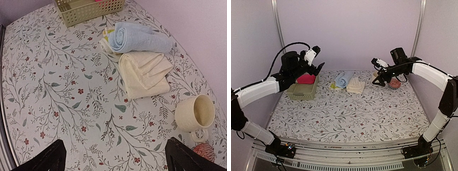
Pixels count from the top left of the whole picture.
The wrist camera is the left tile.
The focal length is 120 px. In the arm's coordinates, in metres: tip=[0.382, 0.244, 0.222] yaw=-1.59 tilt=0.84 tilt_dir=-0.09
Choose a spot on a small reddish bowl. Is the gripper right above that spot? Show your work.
Small reddish bowl: at (202, 151)
Where the gripper would land: (108, 137)
Offset right in the picture ≈ 0.262 m
Offset up in the picture ≈ -0.073 m
Picture right, in the arm's axes = (cos(yaw), sin(yaw)) = (cos(-1.59), sin(-1.59)) = (-0.019, -1.000)
Picture up, in the arm's axes = (-sin(yaw), cos(yaw)) = (1.000, -0.019)
Move = offset right × picture right + offset up × picture up = 0.262 × (-0.019, -1.000) + (-0.073) × (1.000, -0.019) = (-0.078, -0.261) m
Target = tip + move = (0.382, 0.244) + (-0.078, -0.261) = (0.304, -0.017) m
Distance to move = √((-0.078)² + (-0.261)²) = 0.272 m
Lined up (within 0.02 m)? 0.272 ≥ 0.02, so no
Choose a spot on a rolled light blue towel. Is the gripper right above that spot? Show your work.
Rolled light blue towel: at (138, 37)
Where the gripper would land: (108, 137)
Offset right in the picture ≈ 0.073 m
Offset up in the picture ≈ 0.235 m
Picture right, in the arm's axes = (cos(yaw), sin(yaw)) = (cos(-1.59), sin(-1.59)) = (-0.019, -1.000)
Picture up, in the arm's axes = (-sin(yaw), cos(yaw)) = (1.000, -0.019)
Move = offset right × picture right + offset up × picture up = 0.073 × (-0.019, -1.000) + 0.235 × (1.000, -0.019) = (0.234, -0.077) m
Target = tip + move = (0.382, 0.244) + (0.234, -0.077) = (0.616, 0.167) m
Distance to move = √(0.234² + (-0.077)²) = 0.246 m
Lined up (within 0.02 m)? 0.246 ≥ 0.02, so no
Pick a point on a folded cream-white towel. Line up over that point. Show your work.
Folded cream-white towel: at (145, 73)
Where the gripper would land: (108, 137)
Offset right in the picture ≈ 0.107 m
Offset up in the picture ≈ 0.174 m
Picture right, in the arm's axes = (cos(yaw), sin(yaw)) = (cos(-1.59), sin(-1.59)) = (-0.019, -1.000)
Picture up, in the arm's axes = (-sin(yaw), cos(yaw)) = (1.000, -0.019)
Move = offset right × picture right + offset up × picture up = 0.107 × (-0.019, -1.000) + 0.174 × (1.000, -0.019) = (0.172, -0.110) m
Target = tip + move = (0.382, 0.244) + (0.172, -0.110) = (0.554, 0.134) m
Distance to move = √(0.172² + (-0.110)²) = 0.204 m
Already lined up (within 0.02 m)? 0.204 ≥ 0.02, so no
